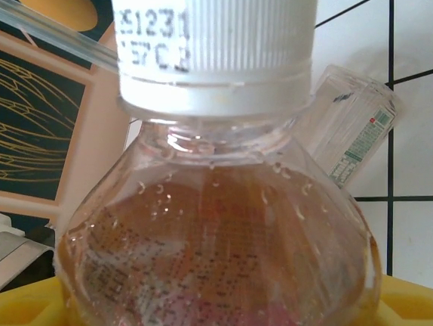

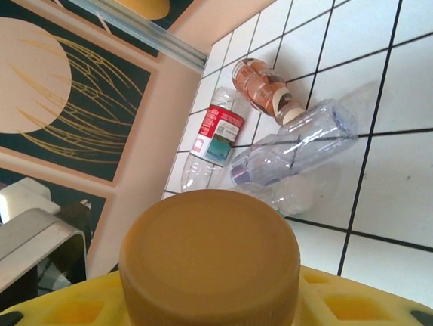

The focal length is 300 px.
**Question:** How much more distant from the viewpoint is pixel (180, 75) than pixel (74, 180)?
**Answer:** Approx. 0.142 m

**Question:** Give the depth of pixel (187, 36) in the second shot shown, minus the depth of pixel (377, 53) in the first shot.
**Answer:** 0.508 m

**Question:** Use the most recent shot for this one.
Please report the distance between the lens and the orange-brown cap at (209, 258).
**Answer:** Approx. 0.067 m

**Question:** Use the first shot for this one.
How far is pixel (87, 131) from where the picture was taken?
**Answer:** Approx. 0.757 m

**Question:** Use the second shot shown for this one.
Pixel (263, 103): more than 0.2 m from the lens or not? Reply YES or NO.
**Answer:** YES

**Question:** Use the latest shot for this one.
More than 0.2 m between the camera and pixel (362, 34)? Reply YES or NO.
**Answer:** YES

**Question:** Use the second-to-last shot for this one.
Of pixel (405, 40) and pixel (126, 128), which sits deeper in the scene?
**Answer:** Pixel (126, 128)

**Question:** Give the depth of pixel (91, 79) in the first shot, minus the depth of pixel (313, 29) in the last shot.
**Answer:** 0.335 m

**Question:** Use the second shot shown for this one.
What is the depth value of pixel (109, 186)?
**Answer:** Approx. 0.734 m

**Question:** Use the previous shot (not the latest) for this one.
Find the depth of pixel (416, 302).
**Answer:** Approx. 0.070 m

